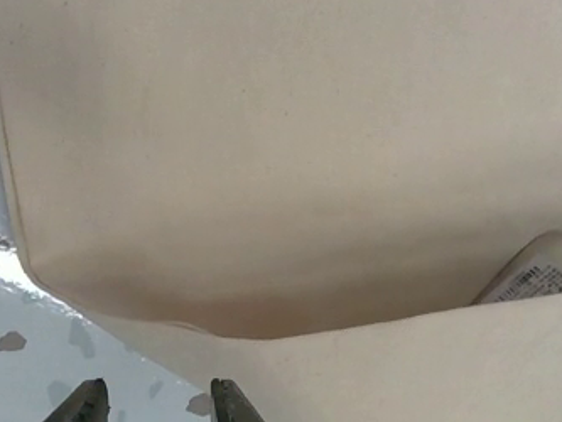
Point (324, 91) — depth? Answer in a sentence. That's 25 cm.
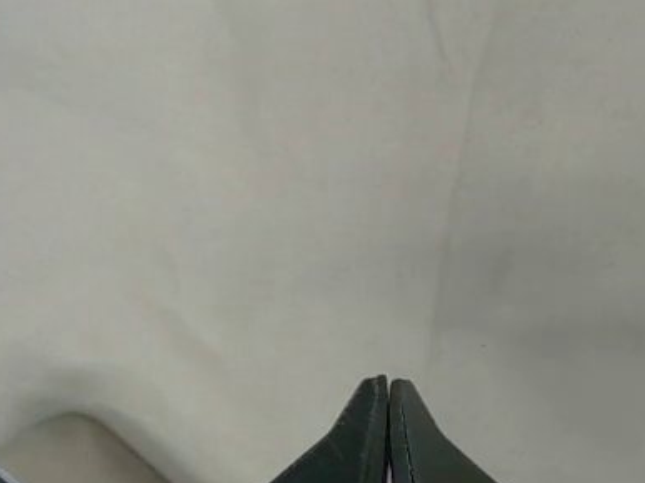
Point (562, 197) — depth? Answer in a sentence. That's 16 cm.
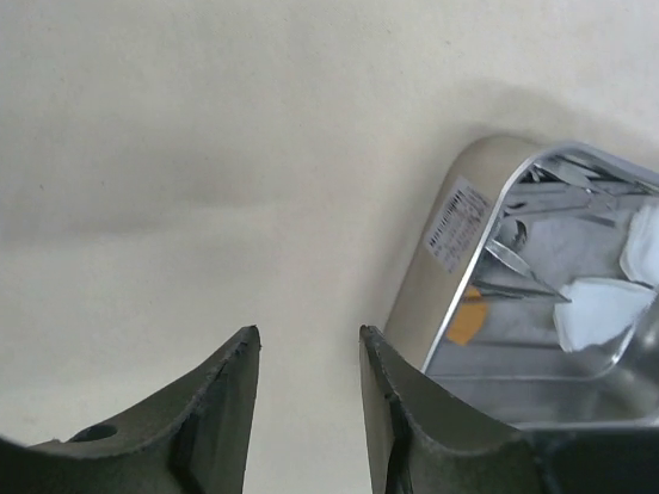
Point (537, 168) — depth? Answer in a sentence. That's 24 cm.
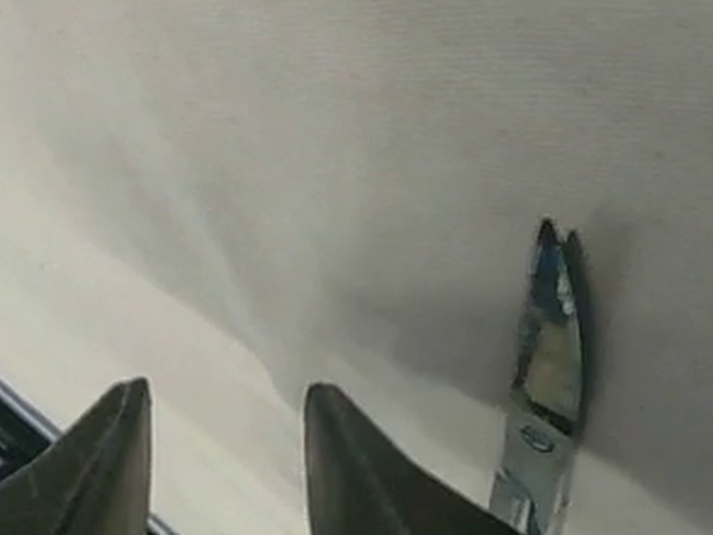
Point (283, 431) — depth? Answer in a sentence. That's 21 cm.
